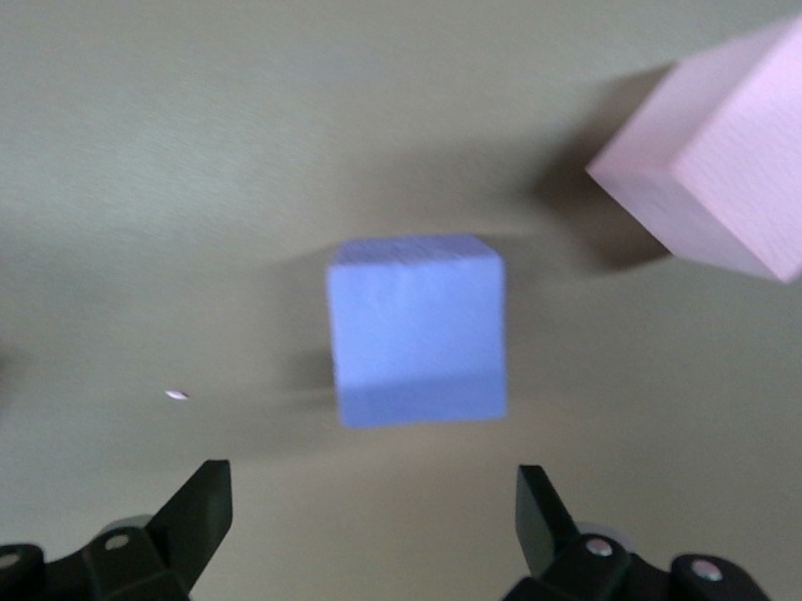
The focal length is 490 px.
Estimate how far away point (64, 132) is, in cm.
19.9
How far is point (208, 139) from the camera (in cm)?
20.2
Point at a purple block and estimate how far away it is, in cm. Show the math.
Position in the image: (416, 329)
Edges: (331, 336), (504, 324)
Apparent size = sqrt((504 - 331)^2 + (336 - 324)^2) = 173 px
Real size: about 5.8 cm
Depth = focal length * real size / apparent size = 490 * 5.8 / 173 = 16.4 cm
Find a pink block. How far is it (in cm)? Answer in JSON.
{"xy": [721, 150], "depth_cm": 14.7}
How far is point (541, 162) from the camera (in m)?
0.209
